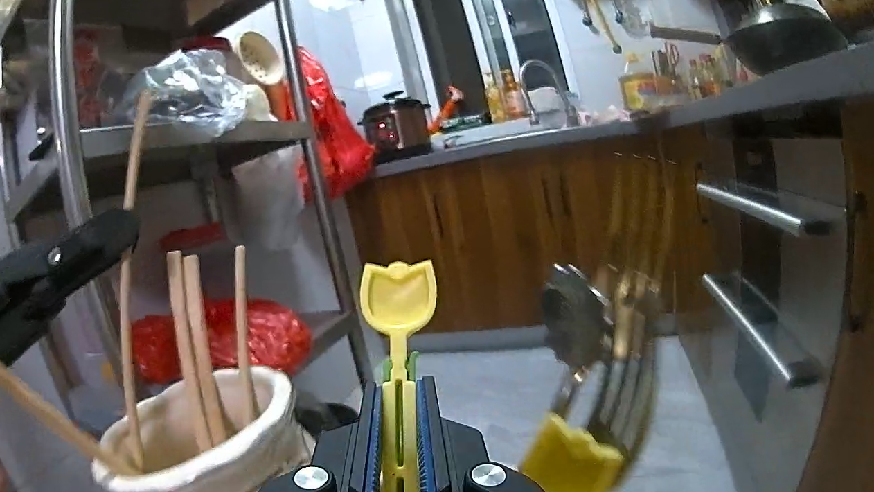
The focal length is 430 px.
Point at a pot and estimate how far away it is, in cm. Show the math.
Pixel: (394, 125)
Edges: (361, 121), (427, 121)
Size in the image = 427 - 361 = 66 px
Actual size ~ 26.9 cm
Distance from the camera = focal length * actual size / size in the image = 430 * 26.9 / 66 = 175.3 cm
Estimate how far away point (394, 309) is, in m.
0.151
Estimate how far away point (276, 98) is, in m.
1.189
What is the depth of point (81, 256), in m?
0.127
